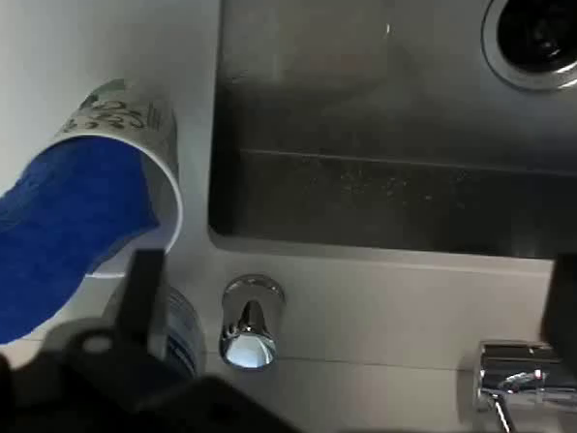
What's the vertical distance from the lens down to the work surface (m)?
0.421
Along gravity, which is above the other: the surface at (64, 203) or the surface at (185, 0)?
surface at (64, 203)
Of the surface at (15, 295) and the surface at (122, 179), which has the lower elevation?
surface at (122, 179)
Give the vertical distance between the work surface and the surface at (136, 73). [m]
0.000
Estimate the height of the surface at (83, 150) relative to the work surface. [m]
0.116
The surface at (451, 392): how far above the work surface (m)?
0.026
